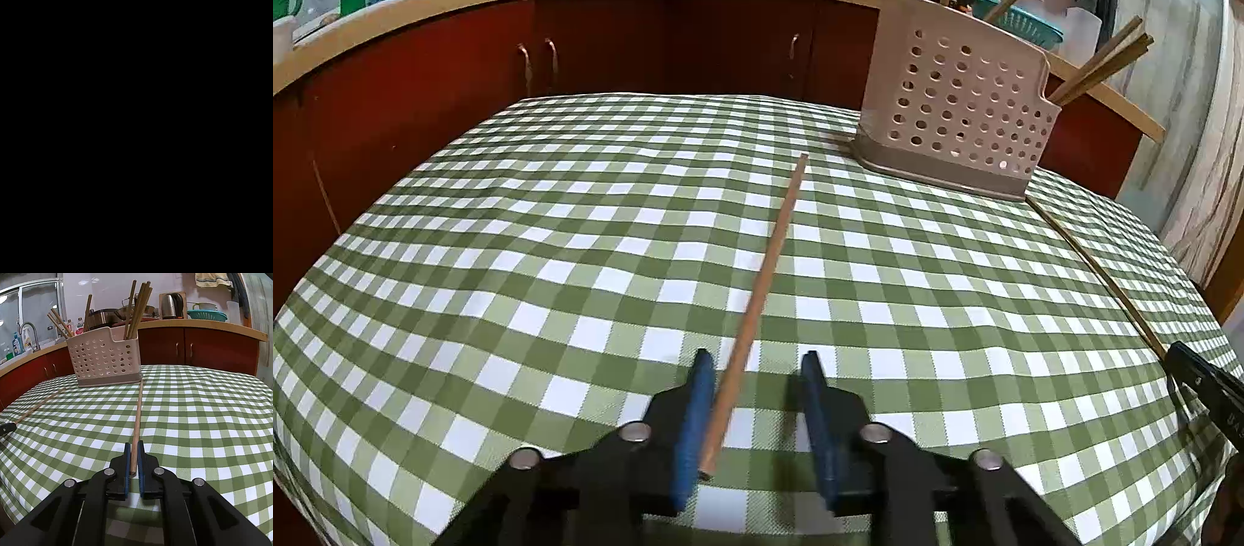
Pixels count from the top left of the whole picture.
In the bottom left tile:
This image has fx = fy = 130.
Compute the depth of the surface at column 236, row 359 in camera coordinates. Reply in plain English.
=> About 0.410 metres from the camera.
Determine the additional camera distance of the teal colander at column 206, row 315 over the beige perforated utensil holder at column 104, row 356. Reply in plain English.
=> About 0.283 metres further away.
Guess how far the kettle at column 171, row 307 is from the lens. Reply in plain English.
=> Estimated at 0.604 metres.
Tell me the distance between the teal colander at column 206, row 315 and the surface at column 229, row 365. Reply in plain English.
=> ~0.408 metres
